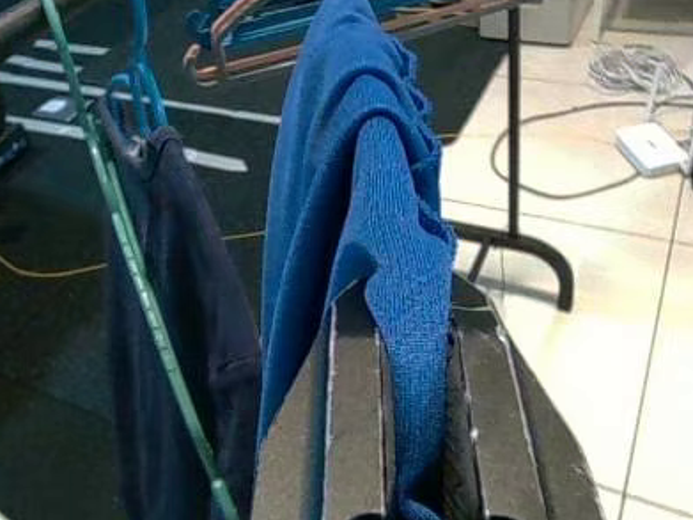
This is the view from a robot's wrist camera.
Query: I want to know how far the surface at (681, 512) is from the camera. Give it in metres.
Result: 1.006 metres.
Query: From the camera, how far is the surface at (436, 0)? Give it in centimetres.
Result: 63.4 centimetres.
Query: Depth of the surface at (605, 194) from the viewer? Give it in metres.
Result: 1.477 metres.
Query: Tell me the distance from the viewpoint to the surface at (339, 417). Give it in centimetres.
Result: 7.1 centimetres.
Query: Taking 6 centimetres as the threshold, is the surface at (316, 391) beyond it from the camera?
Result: Yep.
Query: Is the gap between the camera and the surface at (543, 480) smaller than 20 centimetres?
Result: Yep.
